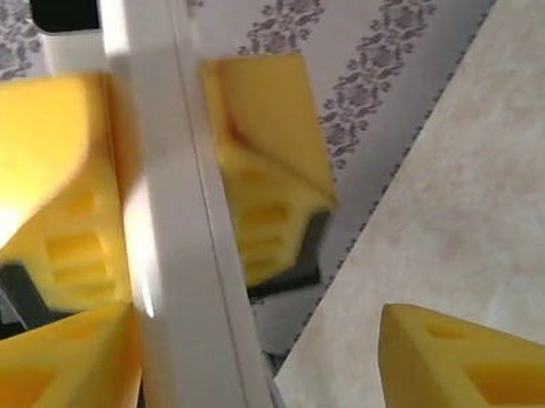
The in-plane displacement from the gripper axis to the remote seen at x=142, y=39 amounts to 2.1 cm left and 4.4 cm up.
